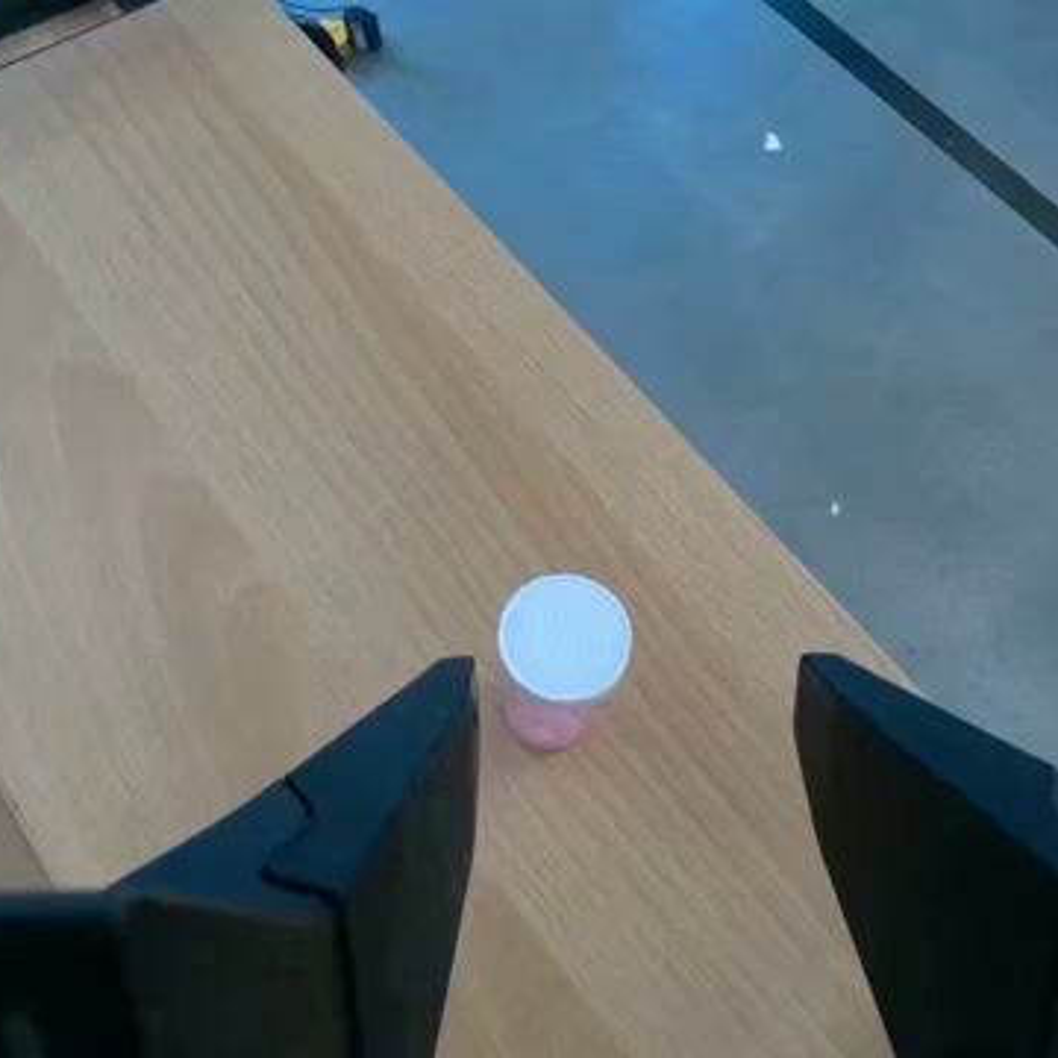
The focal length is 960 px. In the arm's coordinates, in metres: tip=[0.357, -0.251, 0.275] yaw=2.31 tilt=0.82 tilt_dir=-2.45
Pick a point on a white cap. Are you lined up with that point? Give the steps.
White cap: pixel (565, 659)
Spot straight below the gripper: (580, 855)
Gap right in the picture ≈ -0.007 m
Gap up in the picture ≈ 0.028 m
Picture right, in the arm's axes = (cos(yaw), sin(yaw)) = (cos(2.31), sin(2.31)) = (-0.674, 0.739)
Picture up, in the arm's axes = (-sin(yaw), cos(yaw)) = (-0.739, -0.674)
Move = gap right × picture right + gap up × picture up = -0.007 × (-0.674, 0.739) + 0.028 × (-0.739, -0.674) = (-0.016, -0.024) m
New position = tip + move = (0.357, -0.251) + (-0.016, -0.024) = (0.341, -0.275) m
Length of the move = √((-0.016)² + (-0.024)²) = 0.029 m
Lined up (within 0.02 m)? 0.029 ≥ 0.02, so no
